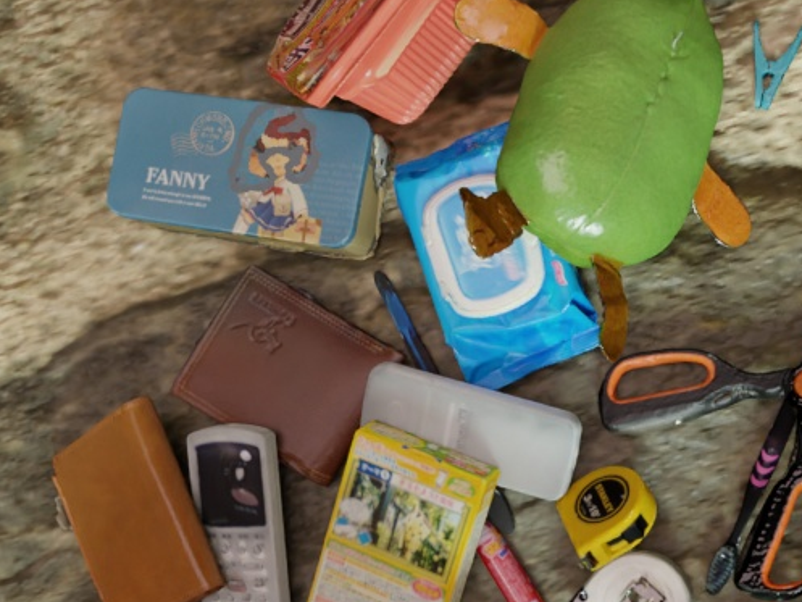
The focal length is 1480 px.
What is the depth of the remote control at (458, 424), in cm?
89.6
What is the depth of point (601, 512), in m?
0.866
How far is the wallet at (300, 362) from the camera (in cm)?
94.3
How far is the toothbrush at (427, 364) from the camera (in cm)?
92.9
